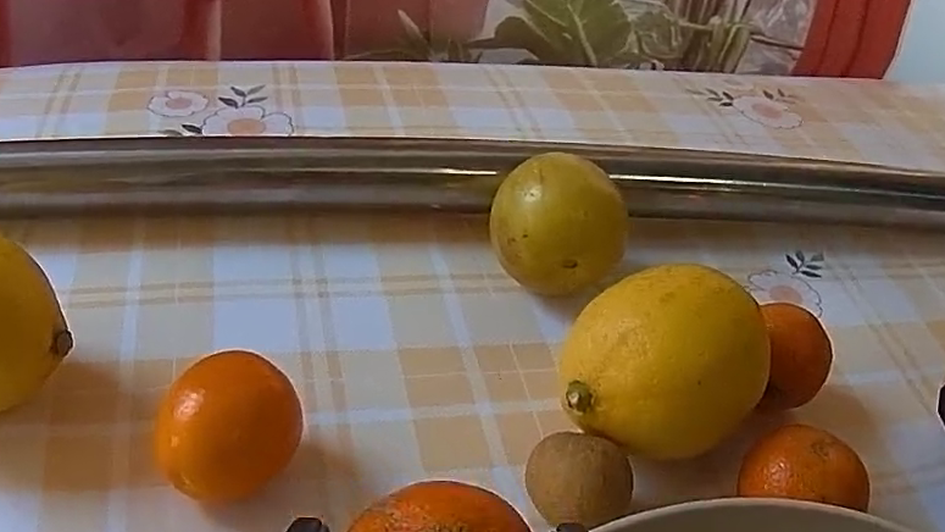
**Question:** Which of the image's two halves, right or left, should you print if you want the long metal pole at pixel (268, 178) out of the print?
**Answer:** Right.

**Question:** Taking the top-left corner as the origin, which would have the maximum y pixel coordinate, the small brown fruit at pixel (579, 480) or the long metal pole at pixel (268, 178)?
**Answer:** The small brown fruit.

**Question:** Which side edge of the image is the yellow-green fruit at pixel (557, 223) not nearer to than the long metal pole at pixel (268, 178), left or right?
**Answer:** Left.

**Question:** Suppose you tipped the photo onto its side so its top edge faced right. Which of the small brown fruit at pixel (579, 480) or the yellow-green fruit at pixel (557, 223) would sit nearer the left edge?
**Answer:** The small brown fruit.

